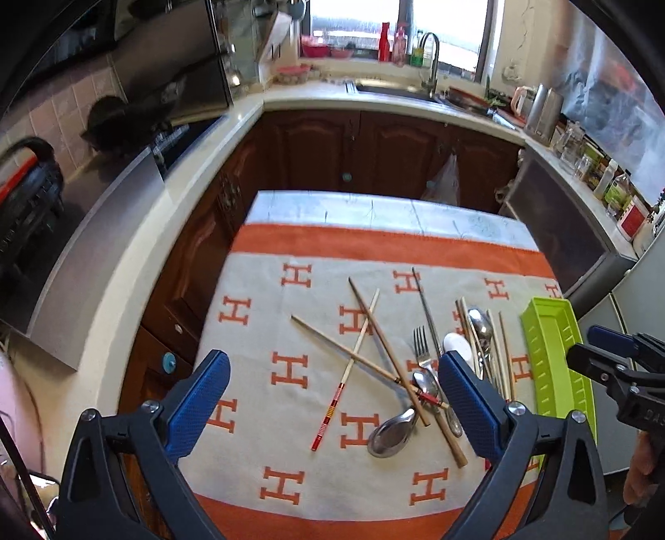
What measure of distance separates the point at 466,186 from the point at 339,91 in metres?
0.686

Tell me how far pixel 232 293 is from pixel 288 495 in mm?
294

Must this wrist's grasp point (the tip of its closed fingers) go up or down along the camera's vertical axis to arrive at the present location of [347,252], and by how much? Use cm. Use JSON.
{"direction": "up", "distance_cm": 8.4}

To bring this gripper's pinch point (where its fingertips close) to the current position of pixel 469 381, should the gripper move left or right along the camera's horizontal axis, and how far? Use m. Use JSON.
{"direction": "right", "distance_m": 0.054}

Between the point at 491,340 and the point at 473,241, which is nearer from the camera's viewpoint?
the point at 491,340

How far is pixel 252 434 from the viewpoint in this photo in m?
0.255

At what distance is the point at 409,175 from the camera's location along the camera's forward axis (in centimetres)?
96.5

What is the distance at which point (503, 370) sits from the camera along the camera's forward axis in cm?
29.9

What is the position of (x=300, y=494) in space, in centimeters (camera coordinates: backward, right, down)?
(-21.4, -3.5, 24.1)

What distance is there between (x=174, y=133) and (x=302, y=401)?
28.91 inches

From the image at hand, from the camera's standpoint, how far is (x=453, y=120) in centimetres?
74.2

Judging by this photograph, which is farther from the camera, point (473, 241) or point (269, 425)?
point (473, 241)

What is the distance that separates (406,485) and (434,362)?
0.558 feet

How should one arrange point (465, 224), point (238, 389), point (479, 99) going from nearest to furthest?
point (238, 389), point (465, 224), point (479, 99)

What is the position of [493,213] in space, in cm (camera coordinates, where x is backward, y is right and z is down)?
(-108.8, 83.6, -35.1)

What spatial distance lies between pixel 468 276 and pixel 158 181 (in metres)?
0.577

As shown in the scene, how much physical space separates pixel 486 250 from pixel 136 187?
0.642m

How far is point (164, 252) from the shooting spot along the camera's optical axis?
32.7cm

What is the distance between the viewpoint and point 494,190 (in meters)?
0.976

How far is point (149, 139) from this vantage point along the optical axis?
1.614 feet

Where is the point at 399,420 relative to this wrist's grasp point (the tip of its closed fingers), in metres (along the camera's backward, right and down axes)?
(-0.119, 0.077, 0.121)

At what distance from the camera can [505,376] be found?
293mm

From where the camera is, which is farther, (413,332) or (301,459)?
(413,332)

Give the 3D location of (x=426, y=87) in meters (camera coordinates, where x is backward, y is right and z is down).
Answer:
(-0.959, 0.489, -0.992)

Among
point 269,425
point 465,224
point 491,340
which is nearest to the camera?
point 269,425

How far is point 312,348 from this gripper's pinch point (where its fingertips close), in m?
0.203

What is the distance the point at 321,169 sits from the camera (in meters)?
0.956
